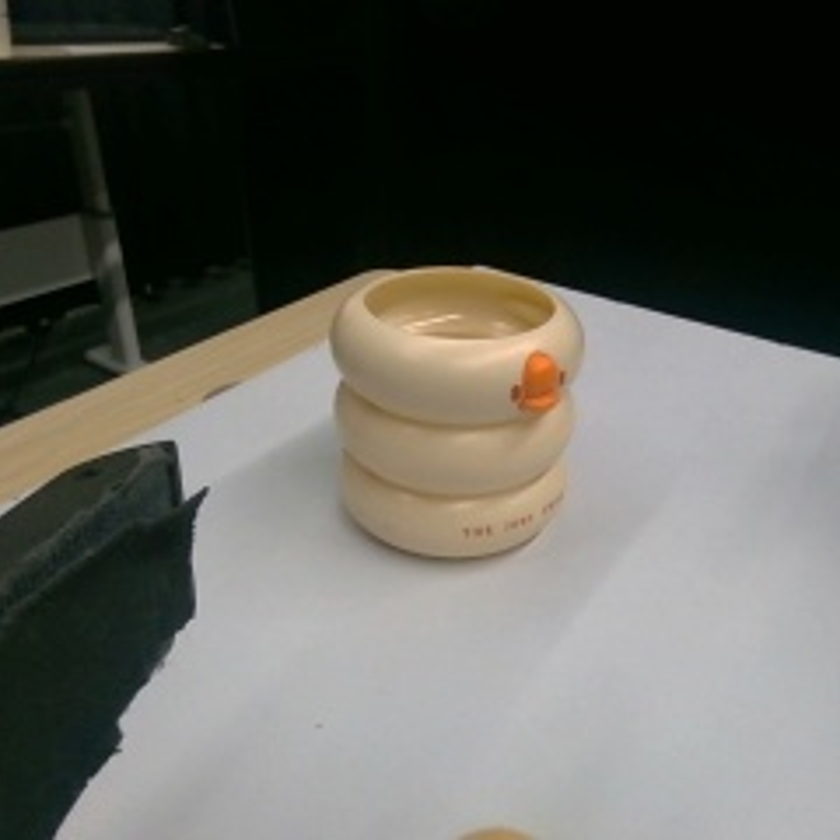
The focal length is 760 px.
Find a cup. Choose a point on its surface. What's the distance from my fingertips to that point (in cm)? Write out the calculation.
Where the fingertips would meet: at (559, 463), depth ~ 11.2 cm
Cup: at (456, 341), depth ~ 27.6 cm
Ahead = object depth - fingertip depth = 27.6 - 11.2 = 16.4 cm
Right of the fingertips ~ -2.1 cm
Down from the fingertips ~ -3.5 cm
Straight-line distance = sqrt(ahead**2 + right**2 + down**2) = sqrt(16.4**2 + (-2.1)**2 + (-3.5)**2) = 16.9 cm
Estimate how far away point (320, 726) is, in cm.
24.9
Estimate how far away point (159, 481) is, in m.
0.079
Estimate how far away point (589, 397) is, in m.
0.451
